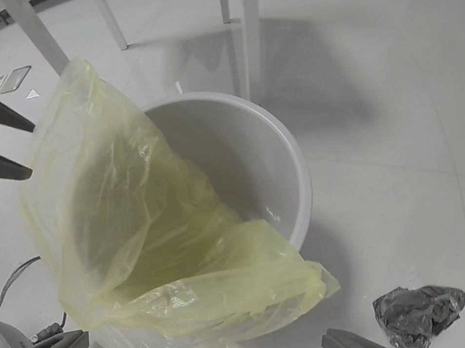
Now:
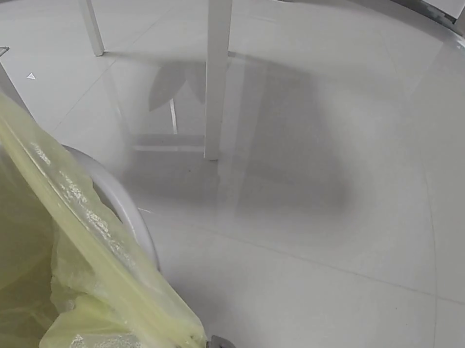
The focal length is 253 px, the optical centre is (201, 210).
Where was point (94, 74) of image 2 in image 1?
[128, 65]
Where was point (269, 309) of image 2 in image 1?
[332, 201]
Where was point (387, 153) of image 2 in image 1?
[389, 71]
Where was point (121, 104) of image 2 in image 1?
[164, 82]
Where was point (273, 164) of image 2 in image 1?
[303, 98]
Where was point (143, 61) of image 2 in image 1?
[166, 45]
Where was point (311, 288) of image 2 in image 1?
[357, 180]
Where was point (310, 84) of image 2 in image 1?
[312, 29]
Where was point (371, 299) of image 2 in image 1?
[405, 182]
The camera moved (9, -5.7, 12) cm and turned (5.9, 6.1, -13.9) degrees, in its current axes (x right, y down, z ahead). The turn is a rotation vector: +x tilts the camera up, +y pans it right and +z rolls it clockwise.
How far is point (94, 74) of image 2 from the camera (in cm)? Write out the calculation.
In image 1: (128, 65)
Lens distortion: too large to triangulate
Estimated depth ≈ 58.1 cm
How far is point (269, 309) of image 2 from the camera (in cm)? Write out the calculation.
In image 1: (332, 201)
Lens distortion: too large to triangulate
Estimated depth ≈ 33.4 cm
